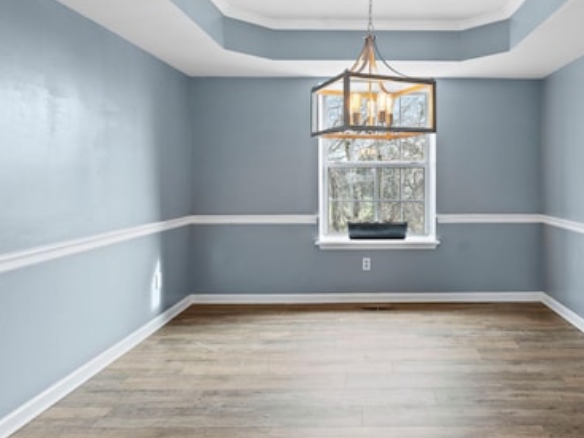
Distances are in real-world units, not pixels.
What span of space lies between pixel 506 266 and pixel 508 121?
4.63 feet

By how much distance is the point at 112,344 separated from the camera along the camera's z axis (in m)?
3.88

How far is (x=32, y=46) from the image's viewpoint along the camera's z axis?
2.94 metres

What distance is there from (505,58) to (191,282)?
138 inches

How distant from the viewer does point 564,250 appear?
4377 millimetres

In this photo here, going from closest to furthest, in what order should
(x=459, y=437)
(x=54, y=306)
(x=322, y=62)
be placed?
(x=459, y=437) → (x=54, y=306) → (x=322, y=62)

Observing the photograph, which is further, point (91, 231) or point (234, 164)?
point (234, 164)

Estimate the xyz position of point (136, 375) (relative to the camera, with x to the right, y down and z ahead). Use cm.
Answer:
(-94, 96, 359)

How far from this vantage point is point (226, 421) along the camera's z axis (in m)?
2.86

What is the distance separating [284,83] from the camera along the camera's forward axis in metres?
5.11

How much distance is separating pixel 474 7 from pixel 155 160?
2799 mm

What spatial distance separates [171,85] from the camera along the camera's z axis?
188 inches

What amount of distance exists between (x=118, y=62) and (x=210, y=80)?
4.73 feet

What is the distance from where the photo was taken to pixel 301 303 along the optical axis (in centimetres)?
523

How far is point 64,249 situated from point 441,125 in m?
3.37

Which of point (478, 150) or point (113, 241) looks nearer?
point (113, 241)

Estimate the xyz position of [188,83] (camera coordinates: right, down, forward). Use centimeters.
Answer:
(-95, -129, 517)

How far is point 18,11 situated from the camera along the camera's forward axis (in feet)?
9.26

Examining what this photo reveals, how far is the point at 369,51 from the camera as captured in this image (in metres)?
2.80

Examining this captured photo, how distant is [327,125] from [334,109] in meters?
0.20

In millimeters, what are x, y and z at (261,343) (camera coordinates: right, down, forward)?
(-200, 901, 4081)

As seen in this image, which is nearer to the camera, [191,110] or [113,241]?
[113,241]

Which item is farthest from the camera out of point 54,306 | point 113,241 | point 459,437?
point 113,241
